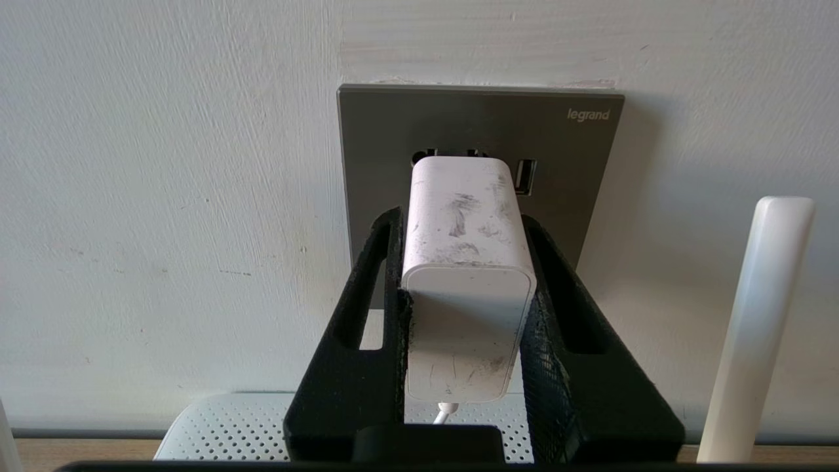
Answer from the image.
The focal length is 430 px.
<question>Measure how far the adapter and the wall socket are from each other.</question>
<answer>70 mm</answer>
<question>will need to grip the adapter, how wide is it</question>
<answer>30 mm</answer>
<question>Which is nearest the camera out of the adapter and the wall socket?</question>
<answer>the adapter</answer>
